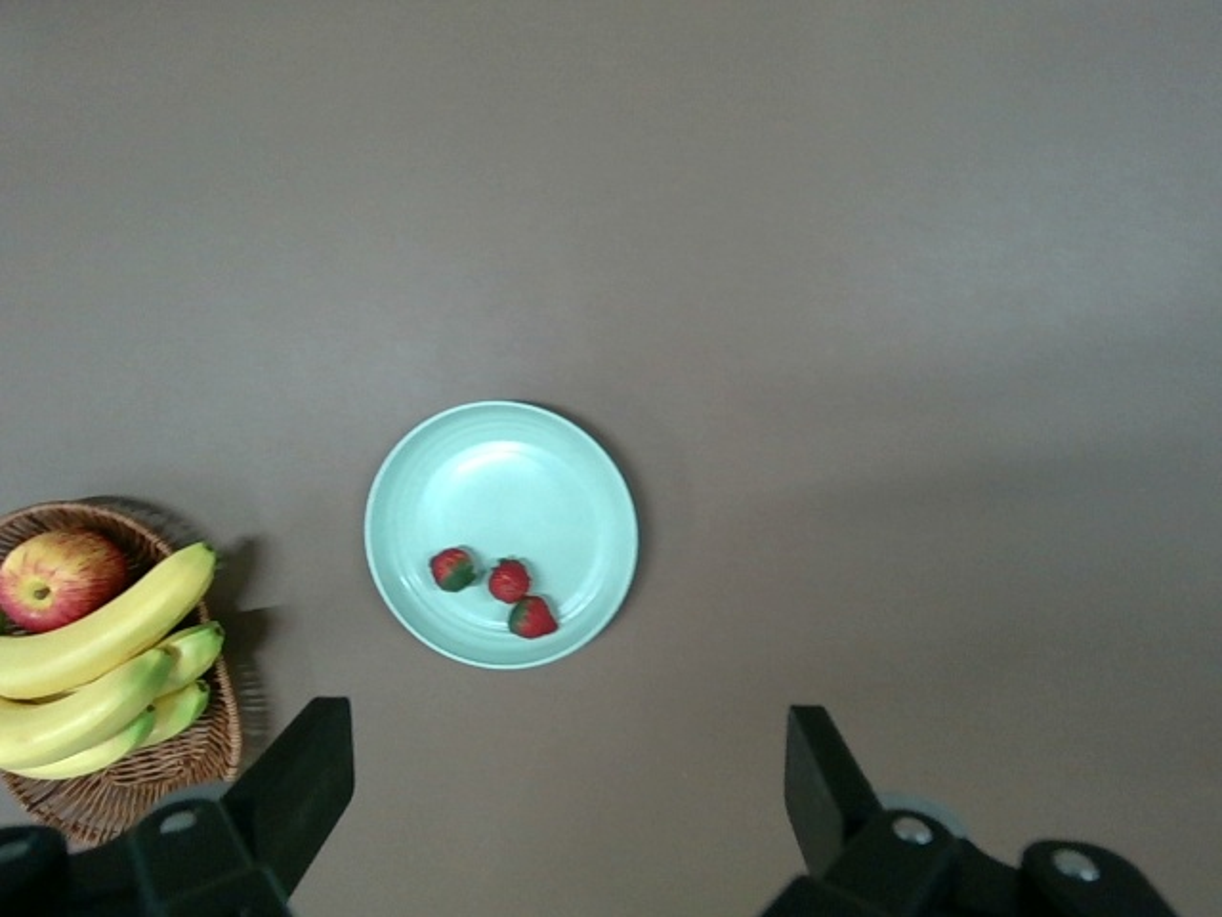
1. The plate at (503, 478) — how wide is it in reality? No need to be exact.
20 centimetres
2. Range to the apple at (62, 574)? No need to be exact.
51 centimetres
